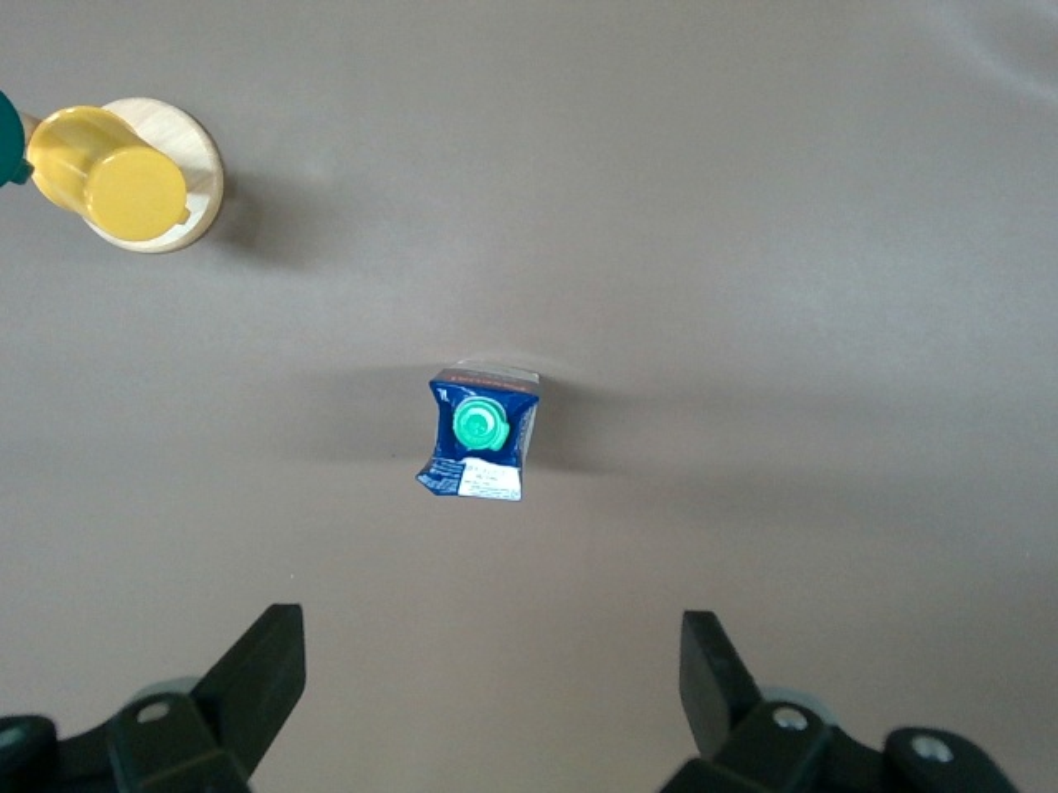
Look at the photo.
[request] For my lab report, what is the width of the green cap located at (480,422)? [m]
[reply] 0.03
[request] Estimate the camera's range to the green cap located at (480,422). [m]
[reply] 0.40
